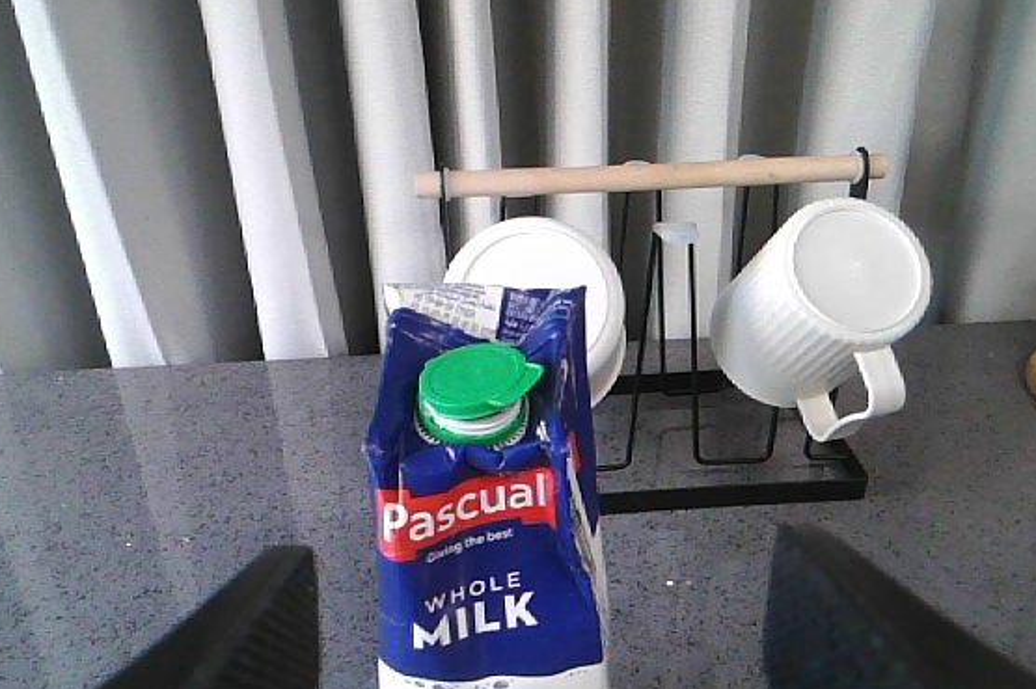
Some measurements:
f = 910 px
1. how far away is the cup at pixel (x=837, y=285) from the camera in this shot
42.1 cm
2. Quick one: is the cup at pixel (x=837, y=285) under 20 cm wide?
Yes
